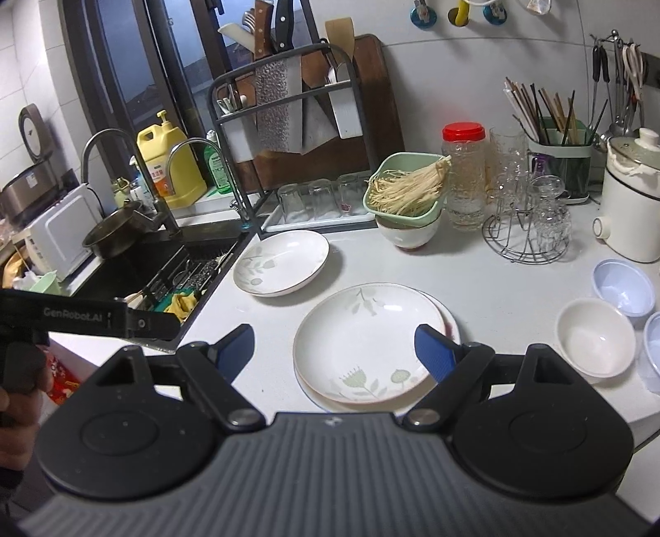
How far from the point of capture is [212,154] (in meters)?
0.836

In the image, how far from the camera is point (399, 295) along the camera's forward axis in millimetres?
410

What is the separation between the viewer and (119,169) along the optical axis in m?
1.102

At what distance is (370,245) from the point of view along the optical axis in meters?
0.582

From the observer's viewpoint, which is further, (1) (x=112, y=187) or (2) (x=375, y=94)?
(1) (x=112, y=187)

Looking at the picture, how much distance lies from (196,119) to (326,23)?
666mm

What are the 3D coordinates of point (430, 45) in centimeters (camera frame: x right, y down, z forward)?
(20.3, -44.3, 51.1)

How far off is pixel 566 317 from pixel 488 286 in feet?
0.470

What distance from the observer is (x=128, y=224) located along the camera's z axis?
0.893 meters

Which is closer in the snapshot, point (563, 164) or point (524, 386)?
point (524, 386)

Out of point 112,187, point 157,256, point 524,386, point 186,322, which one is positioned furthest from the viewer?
point 112,187

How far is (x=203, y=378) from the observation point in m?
0.069

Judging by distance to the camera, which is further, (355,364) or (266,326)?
(266,326)

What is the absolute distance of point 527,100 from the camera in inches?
17.34

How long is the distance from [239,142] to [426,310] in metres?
0.473

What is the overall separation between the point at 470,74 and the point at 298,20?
41.1cm

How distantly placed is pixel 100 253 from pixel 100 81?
2.593 feet

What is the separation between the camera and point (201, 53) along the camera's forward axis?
76.4 centimetres

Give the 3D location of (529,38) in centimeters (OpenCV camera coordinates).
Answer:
(41.7, -46.4, 43.0)

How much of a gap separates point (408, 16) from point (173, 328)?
26.75 inches

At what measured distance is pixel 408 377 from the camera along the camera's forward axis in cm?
33.3

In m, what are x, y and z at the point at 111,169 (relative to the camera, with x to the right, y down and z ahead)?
(-1.021, -0.394, 1.087)

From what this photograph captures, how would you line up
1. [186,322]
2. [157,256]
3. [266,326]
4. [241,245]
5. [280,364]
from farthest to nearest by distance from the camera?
1. [157,256]
2. [241,245]
3. [186,322]
4. [266,326]
5. [280,364]
